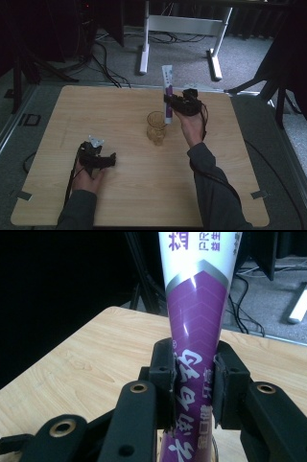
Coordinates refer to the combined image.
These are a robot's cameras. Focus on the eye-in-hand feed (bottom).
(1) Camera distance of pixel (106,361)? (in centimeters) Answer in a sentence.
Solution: From the lens, pixel (106,361) is about 43.3 centimeters away.
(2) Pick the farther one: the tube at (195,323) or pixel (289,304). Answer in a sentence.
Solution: Between pixel (289,304) and the tube at (195,323), the one that lies farther from the camera is pixel (289,304).
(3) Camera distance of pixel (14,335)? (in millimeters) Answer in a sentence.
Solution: Measured from the camera, pixel (14,335) is 898 millimeters away.
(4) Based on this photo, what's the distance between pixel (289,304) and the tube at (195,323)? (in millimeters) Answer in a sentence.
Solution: The actual distance between pixel (289,304) and the tube at (195,323) is close to 1519 millimeters.
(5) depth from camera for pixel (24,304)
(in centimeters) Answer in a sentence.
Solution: Pixel (24,304) has a depth from the camera of 90.1 centimeters.
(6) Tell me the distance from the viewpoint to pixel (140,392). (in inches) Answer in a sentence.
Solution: In this image, the depth of pixel (140,392) is roughly 2.8 inches.
